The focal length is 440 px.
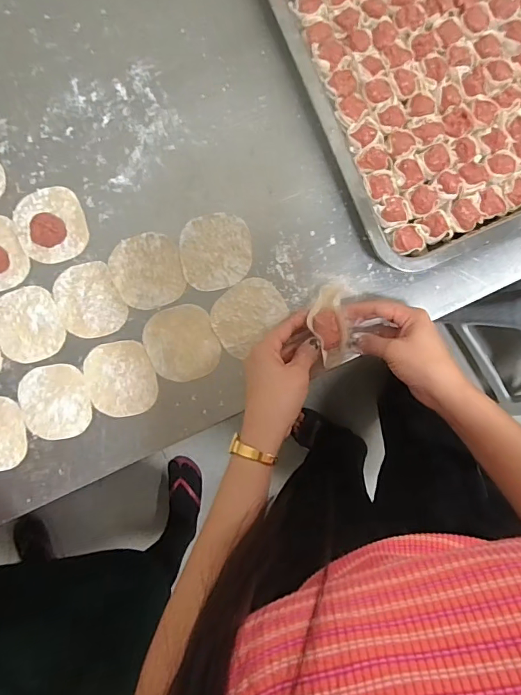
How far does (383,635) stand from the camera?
0.639ft

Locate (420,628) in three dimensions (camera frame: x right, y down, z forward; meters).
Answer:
(0.071, 0.123, 0.193)

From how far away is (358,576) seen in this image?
22.9 cm

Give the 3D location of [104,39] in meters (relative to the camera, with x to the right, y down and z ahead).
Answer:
(-0.171, -0.343, 0.499)

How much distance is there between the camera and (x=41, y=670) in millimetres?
578

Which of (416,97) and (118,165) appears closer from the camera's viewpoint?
(416,97)

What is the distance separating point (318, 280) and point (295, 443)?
32.97 inches

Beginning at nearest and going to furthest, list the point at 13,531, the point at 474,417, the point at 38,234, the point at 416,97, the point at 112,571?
the point at 474,417
the point at 416,97
the point at 38,234
the point at 112,571
the point at 13,531

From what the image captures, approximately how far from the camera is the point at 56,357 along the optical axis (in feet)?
1.694

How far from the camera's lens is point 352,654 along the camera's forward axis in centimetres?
19.1

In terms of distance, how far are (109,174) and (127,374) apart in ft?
0.729

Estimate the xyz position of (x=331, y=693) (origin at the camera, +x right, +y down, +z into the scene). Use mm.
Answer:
(30, 140, 182)

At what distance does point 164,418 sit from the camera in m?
0.497

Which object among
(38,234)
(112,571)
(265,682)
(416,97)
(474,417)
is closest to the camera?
(265,682)

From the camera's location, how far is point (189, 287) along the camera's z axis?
49.1 cm

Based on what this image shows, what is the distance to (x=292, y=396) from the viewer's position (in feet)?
1.303

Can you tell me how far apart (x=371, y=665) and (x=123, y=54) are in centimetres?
58.7

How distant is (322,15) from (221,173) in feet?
0.612

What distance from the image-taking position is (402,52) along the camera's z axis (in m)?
0.430

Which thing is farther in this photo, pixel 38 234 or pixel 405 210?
pixel 38 234

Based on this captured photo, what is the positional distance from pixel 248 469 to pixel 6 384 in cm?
31.2

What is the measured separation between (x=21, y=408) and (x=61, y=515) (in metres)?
1.005

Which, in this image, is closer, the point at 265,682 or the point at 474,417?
the point at 265,682
